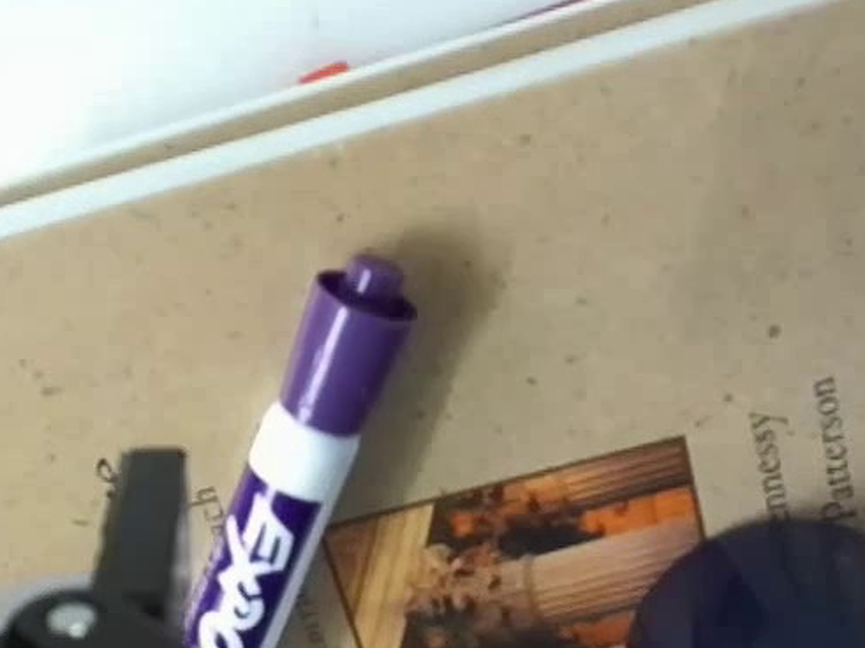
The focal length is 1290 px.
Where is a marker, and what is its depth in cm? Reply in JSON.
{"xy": [356, 321], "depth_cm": 20.6}
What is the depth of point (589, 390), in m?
0.228
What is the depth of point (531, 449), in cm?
23.3
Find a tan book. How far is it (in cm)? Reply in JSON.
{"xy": [779, 224], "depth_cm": 21.6}
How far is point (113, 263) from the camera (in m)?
0.221
